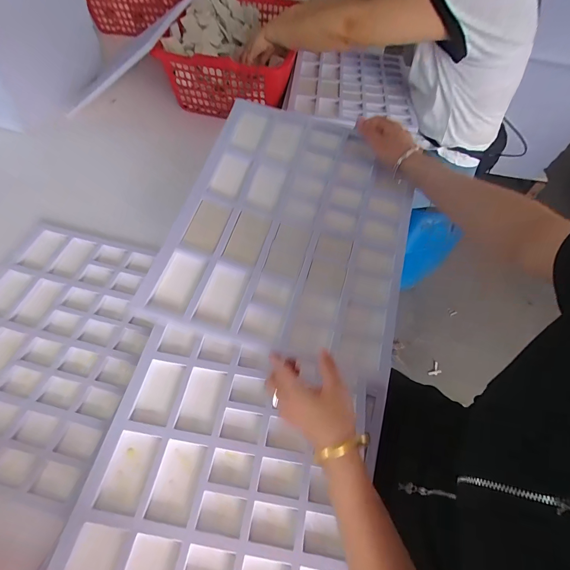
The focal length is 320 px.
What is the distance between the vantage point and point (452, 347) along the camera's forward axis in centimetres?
131.3

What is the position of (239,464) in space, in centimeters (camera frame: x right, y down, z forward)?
(-6.2, 24.0, 43.2)

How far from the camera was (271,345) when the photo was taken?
425 millimetres

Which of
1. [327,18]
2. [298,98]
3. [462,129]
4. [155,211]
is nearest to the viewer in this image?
[327,18]

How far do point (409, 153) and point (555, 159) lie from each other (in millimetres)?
1665

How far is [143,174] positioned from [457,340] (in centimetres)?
136.9

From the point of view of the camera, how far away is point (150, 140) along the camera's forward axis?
1.045 metres

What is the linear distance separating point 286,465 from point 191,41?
3.378ft

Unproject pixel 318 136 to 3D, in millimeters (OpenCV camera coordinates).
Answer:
(59, -260, 565)

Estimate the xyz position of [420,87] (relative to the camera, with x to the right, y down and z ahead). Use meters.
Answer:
(0.327, -0.477, 0.778)

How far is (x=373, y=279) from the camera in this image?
1.582 ft

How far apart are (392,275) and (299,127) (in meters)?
0.301

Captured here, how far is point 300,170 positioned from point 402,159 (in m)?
0.167

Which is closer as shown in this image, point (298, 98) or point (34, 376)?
point (34, 376)

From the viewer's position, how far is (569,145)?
5.109ft

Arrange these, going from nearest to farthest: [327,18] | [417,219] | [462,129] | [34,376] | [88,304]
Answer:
[34,376]
[88,304]
[327,18]
[462,129]
[417,219]

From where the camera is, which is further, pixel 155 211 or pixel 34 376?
pixel 155 211

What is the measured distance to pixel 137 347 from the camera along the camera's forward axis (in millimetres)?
539

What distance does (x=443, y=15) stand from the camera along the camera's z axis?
0.566 m

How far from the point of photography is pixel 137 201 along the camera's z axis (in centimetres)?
124.1

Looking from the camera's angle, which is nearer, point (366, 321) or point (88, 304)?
point (366, 321)

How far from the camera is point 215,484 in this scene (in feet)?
1.372

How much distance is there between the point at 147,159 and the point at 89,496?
1018 millimetres
